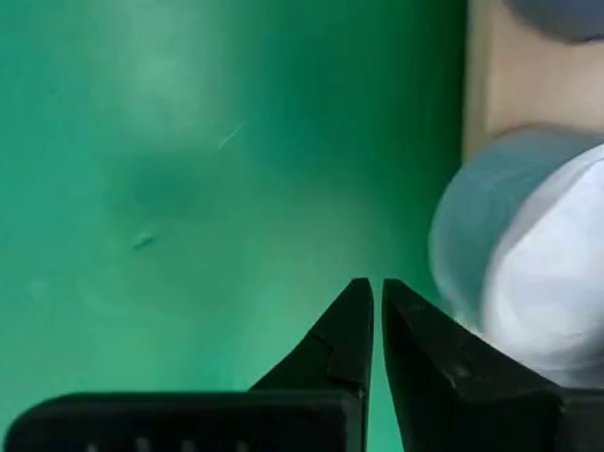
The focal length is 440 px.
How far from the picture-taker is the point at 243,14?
0.466ft

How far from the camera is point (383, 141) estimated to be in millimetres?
158

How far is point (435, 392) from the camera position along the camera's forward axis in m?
0.063

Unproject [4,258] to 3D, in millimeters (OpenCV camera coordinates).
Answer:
(-103, 12, 162)

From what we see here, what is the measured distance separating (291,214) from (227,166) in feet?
0.094

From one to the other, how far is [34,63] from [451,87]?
137 mm

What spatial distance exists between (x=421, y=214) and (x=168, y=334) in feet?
0.362

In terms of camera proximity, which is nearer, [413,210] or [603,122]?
[603,122]

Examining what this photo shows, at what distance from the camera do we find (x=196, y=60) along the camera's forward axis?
14.6cm

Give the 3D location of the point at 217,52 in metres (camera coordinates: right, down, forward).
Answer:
(-0.027, -0.056, 0.146)

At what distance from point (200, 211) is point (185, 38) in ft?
0.190

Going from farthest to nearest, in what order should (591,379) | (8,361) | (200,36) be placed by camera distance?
(8,361) → (200,36) → (591,379)

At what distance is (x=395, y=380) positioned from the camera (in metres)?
0.088

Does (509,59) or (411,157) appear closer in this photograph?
(509,59)

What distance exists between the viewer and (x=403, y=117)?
0.511 ft

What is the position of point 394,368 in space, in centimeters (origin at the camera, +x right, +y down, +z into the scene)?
(1.9, 3.0, 8.9)

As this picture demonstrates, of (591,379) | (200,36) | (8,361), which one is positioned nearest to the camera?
(591,379)

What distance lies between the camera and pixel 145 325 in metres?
0.174

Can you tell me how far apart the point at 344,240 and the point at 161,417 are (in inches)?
5.40

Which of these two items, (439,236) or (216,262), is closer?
(439,236)

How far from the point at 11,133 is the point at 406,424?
14.8 centimetres

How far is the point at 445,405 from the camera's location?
0.059 metres

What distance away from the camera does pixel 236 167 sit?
0.158 meters
